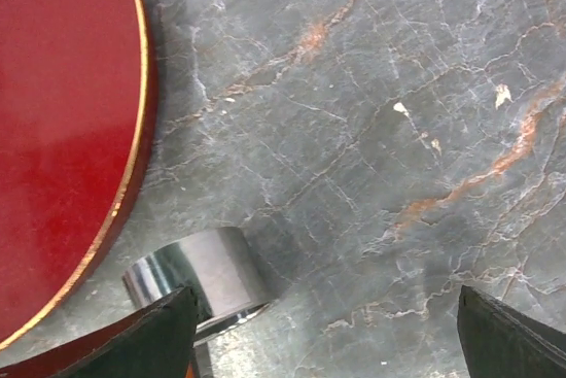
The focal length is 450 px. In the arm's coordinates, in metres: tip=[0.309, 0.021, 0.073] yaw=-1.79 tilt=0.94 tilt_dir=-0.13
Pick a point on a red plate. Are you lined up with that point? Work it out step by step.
Red plate: pixel (25, 97)
Spot straight below the gripper: (345, 288)
Offset right in the picture ≈ -0.171 m
Offset up in the picture ≈ 0.101 m
Picture right, in the arm's axes = (cos(yaw), sin(yaw)) = (cos(-1.79), sin(-1.79)) = (-0.217, -0.976)
Picture up, in the arm's axes = (-sin(yaw), cos(yaw)) = (0.976, -0.217)
Move = offset right * picture right + offset up * picture up = -0.171 * (-0.217, -0.976) + 0.101 * (0.976, -0.217) = (0.136, 0.145) m
Target = tip + move = (0.309, 0.021) + (0.136, 0.145) = (0.445, 0.166) m
Length of the move = sqrt(0.136^2 + 0.145^2) = 0.199 m
Lined up (within 0.02 m)? 0.199 >= 0.02, so no
